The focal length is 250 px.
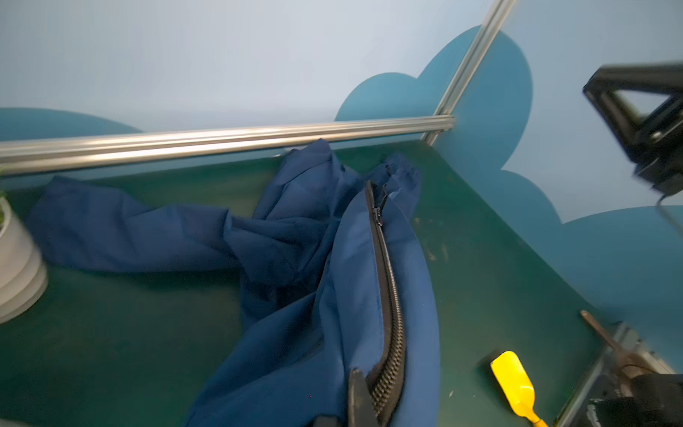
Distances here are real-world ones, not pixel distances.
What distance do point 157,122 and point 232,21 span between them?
0.208 metres

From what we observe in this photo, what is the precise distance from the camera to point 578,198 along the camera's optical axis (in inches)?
24.42

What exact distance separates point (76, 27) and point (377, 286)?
0.491 metres

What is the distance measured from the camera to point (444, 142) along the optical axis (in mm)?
875

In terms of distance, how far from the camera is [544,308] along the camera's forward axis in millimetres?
566

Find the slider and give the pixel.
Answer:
[377,215]

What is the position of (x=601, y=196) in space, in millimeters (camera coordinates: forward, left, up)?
(587, -604, 36)

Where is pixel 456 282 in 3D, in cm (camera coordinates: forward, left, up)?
(54.0, -25.3, -14.4)

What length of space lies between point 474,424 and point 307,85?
2.163 ft

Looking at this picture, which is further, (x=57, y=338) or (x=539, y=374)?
(x=539, y=374)

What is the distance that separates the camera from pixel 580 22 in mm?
577

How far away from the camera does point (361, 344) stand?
0.097 metres

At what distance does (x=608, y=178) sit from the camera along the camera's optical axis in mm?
573

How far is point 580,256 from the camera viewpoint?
2.080 ft

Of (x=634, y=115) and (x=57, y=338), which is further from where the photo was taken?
(x=57, y=338)

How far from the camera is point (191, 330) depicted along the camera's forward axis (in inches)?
13.58

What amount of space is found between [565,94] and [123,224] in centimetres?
91.2
